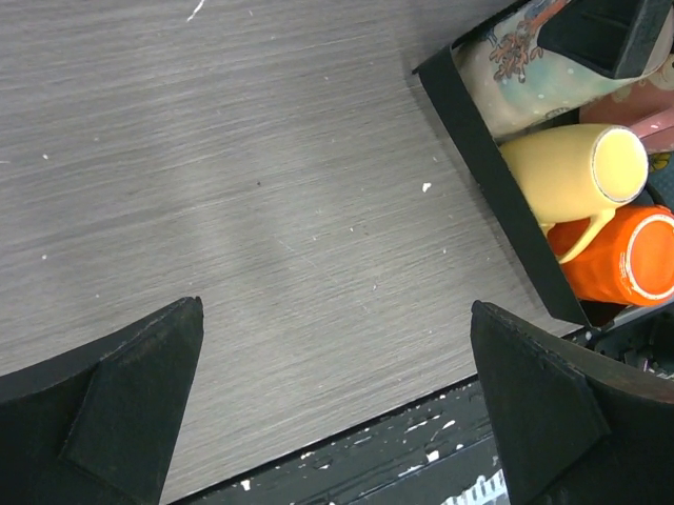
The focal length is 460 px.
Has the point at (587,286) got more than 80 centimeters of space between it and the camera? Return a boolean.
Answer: false
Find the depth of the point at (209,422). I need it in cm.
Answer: About 37.4 centimeters from the camera.
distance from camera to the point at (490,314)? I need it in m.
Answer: That's 0.129 meters.
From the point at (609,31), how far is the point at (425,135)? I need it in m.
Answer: Straight line: 0.188 meters.
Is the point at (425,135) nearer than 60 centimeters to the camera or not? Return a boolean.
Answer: true
